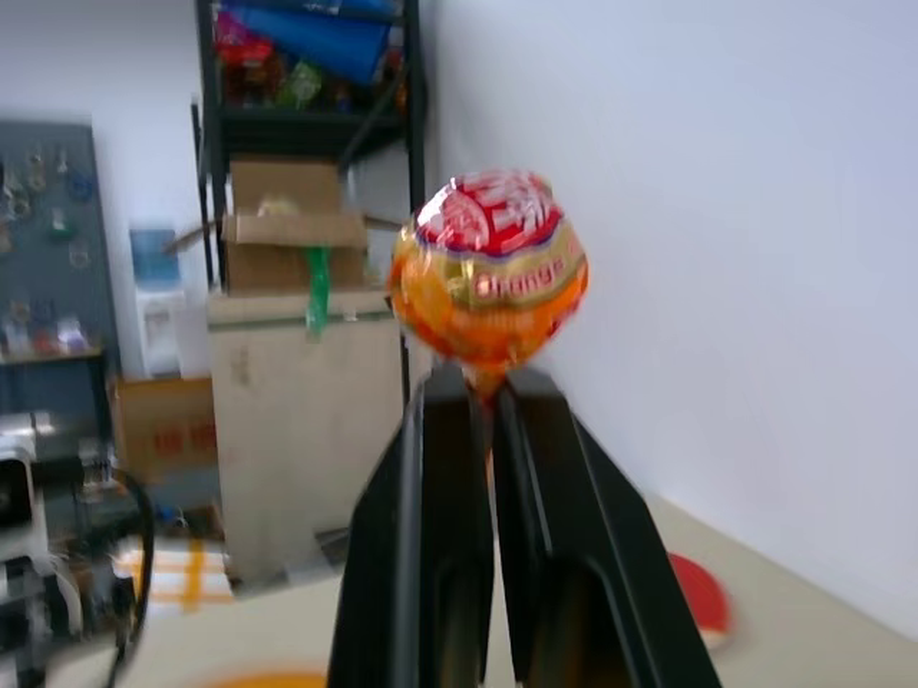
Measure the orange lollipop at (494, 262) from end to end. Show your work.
Real size ~ 3.1 cm
Edges: (423, 340), (554, 199)
Apparent size = sqrt((554 - 423)**2 + (340 - 199)**2) = 192 px
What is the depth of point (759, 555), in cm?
64.0
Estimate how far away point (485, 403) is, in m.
0.088
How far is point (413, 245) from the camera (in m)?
0.090
